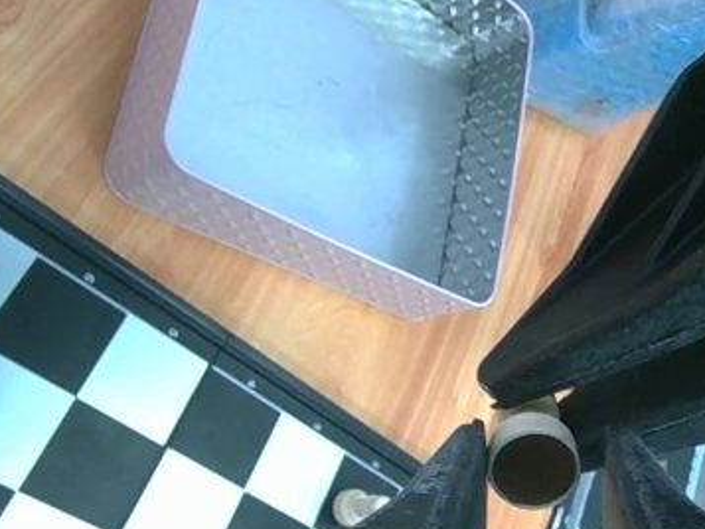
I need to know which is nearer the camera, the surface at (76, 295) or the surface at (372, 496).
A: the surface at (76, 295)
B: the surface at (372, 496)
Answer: A
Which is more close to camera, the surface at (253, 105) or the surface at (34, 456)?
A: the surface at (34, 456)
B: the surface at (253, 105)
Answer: A
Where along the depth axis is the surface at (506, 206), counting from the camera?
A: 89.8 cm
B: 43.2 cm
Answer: B
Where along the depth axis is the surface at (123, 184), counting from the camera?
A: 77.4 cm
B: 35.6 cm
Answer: B
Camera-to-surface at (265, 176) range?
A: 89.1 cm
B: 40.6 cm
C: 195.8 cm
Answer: B
